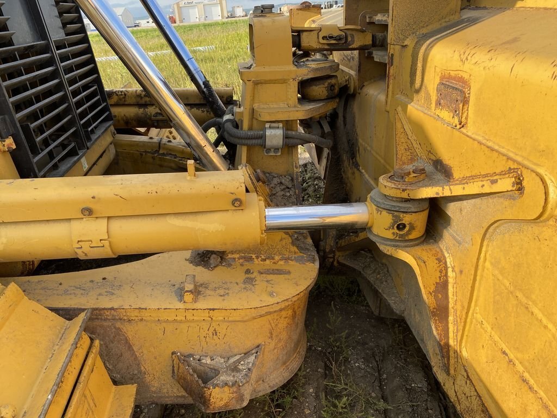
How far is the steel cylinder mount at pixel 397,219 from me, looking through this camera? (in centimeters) Somewhere near 169.4 cm.
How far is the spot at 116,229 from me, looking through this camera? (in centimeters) Somewhere near 169.9 cm.
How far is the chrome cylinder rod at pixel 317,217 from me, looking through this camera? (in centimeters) Somewhere near 178.1 cm.
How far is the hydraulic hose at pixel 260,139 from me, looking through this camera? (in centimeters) Somewhere near 216.8 cm.
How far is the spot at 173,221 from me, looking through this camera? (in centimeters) Somewhere near 171.6 cm.
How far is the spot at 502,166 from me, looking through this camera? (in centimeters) Somewhere near 142.8 cm.
